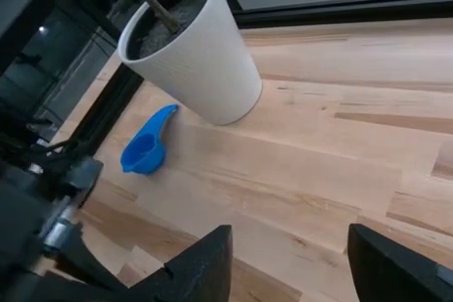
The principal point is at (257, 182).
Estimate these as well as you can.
<question>x, y, z in m of the light blue cup relative to the camera (x forward, y left, z up)?</question>
<answer>0.464, 0.163, 0.056</answer>
